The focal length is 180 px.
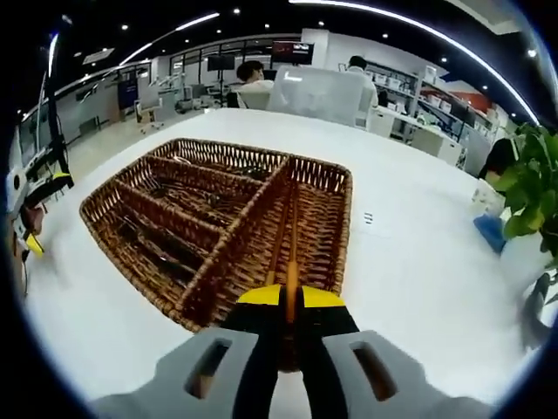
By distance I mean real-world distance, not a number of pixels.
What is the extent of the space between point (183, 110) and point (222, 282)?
511.8cm

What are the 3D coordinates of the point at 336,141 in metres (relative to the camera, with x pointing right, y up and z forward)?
(0.144, 0.187, 0.527)

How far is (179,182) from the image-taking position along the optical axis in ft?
0.86

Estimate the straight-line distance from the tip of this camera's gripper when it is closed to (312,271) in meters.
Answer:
0.05

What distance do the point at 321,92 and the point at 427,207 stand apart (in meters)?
0.72

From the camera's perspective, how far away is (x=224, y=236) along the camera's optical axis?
0.15 metres

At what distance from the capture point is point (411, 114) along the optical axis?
3520 mm

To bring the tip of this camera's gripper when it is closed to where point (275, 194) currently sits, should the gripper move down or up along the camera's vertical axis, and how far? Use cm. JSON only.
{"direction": "up", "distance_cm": 6.8}

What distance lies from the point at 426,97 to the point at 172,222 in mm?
5395

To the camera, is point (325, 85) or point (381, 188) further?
point (325, 85)

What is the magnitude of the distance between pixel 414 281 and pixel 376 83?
4.98 m

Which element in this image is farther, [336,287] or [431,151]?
[431,151]

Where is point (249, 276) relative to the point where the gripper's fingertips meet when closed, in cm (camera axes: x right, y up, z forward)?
(-4.8, -1.4, 3.6)

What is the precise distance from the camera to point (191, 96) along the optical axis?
384.2 cm

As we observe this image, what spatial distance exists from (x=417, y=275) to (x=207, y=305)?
24.1cm

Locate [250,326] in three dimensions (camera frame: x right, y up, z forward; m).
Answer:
(-0.017, -0.055, 0.068)

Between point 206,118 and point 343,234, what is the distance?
73.5 cm

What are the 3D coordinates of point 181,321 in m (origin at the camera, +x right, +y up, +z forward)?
(-0.067, -0.074, 0.083)

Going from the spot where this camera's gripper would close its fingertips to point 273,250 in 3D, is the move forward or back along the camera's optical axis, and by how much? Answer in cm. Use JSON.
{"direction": "forward", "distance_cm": 6.3}

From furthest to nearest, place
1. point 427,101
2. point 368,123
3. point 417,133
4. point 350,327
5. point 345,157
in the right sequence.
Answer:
1. point 427,101
2. point 417,133
3. point 368,123
4. point 345,157
5. point 350,327

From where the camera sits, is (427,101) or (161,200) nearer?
(161,200)

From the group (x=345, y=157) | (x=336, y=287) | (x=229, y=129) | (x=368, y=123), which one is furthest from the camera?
(x=368, y=123)

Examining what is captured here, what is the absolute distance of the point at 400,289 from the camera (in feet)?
0.55

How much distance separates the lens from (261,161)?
0.29 m

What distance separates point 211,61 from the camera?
2769 mm

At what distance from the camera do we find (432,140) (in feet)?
6.50

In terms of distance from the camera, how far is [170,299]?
5.09 inches
